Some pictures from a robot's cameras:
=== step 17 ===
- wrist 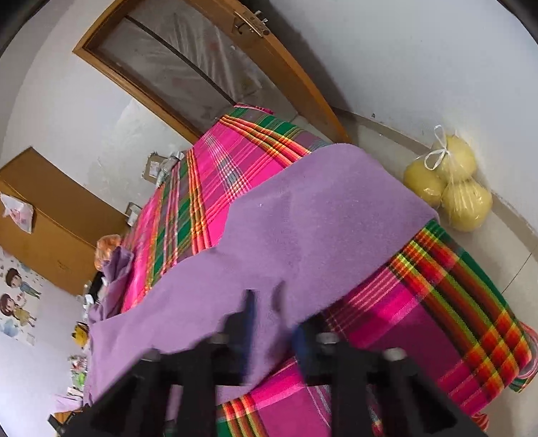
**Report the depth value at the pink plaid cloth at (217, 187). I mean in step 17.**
~12.1 in

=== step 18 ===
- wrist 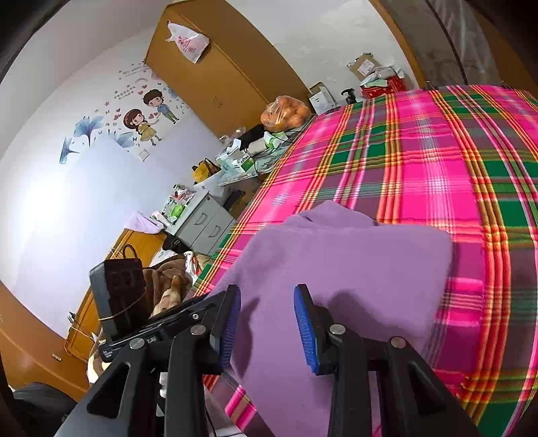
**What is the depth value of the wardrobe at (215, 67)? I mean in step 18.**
~42.8 in

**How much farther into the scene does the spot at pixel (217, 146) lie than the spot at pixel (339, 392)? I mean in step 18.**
~72.4 in

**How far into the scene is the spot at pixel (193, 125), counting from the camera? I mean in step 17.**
~66.8 in

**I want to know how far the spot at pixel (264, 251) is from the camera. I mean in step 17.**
~6.0 in

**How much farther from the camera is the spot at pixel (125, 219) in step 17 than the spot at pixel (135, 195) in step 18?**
11.7 in

